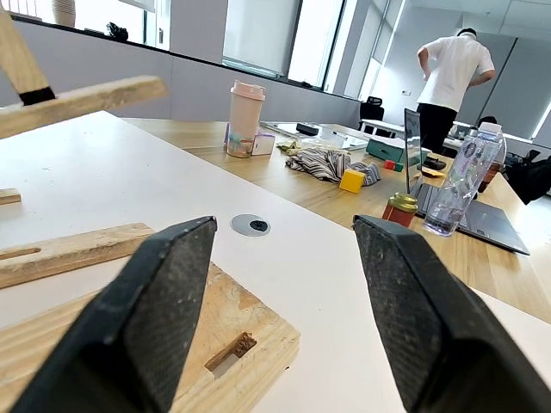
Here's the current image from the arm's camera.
[INFO] real distance the spot at pixel 393,165 to the spot at pixel 211,355: 102.3 centimeters.
[INFO] the spot at pixel 102,378 depth from viewpoint: 5.2 centimeters.
[INFO] camera depth of the spot at pixel 488,149: 48.0 centimeters.
[INFO] lens-to-spot at pixel 211,355 distance: 16.7 centimeters.
[INFO] the spot at pixel 255,372 or the spot at pixel 276,163 nearer camera: The spot at pixel 255,372.
